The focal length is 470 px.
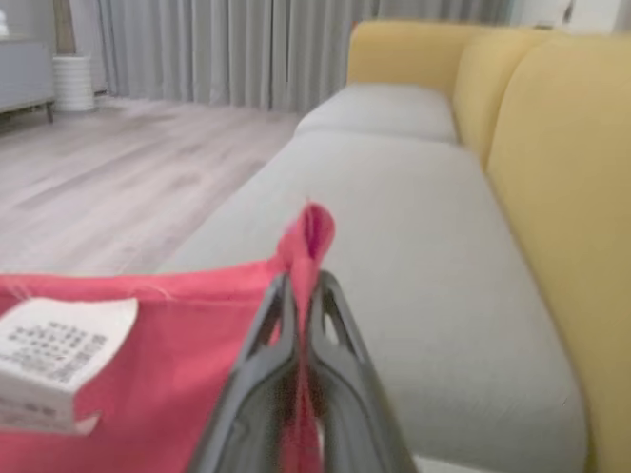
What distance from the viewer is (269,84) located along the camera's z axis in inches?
142.47

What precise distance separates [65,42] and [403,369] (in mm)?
3389

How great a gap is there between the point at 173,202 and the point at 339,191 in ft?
3.484

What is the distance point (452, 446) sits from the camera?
47.6 cm

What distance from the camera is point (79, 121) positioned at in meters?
2.945

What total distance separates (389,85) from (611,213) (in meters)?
2.050

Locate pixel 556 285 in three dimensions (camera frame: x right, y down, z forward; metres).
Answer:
(0.350, 0.073, 0.693)

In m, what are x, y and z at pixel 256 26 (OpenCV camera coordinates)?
(-0.434, -1.538, 3.469)

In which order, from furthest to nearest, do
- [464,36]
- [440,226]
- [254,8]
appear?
[254,8], [464,36], [440,226]

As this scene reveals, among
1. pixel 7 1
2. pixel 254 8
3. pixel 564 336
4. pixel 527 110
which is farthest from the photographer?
pixel 254 8

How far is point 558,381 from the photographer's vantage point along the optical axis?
20.22 inches

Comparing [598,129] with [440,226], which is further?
[440,226]

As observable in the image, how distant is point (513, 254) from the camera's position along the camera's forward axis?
2.498 feet

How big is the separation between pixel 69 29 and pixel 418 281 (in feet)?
10.732

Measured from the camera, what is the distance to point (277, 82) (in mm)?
3598

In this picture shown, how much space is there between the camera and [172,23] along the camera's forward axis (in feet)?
11.693

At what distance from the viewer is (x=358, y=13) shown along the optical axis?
331.9 cm

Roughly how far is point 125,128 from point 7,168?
863mm

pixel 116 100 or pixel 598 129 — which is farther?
pixel 116 100

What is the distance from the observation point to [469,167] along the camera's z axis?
3.877ft

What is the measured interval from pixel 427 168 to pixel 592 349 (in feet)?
2.142

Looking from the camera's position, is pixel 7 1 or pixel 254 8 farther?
pixel 254 8

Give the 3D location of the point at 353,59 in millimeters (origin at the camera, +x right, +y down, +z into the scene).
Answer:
(224, -1049, 2834)
